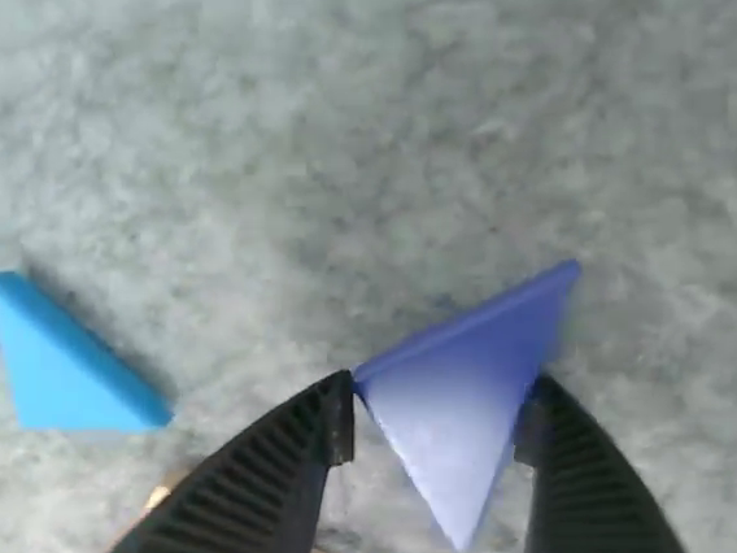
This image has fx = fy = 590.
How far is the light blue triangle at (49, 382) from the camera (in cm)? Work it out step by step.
Physical size ≈ 2.5 cm
Edge pixels: (18, 417), (93, 335)
Size in the image = √((93 - 18)² + (417 - 335)²) = 111 px
Depth = focal length · physical size / size in the image = 590 · 2.5 / 111 = 13.3 cm
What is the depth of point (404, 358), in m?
0.110
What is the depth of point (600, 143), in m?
0.104
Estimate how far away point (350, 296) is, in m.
0.120
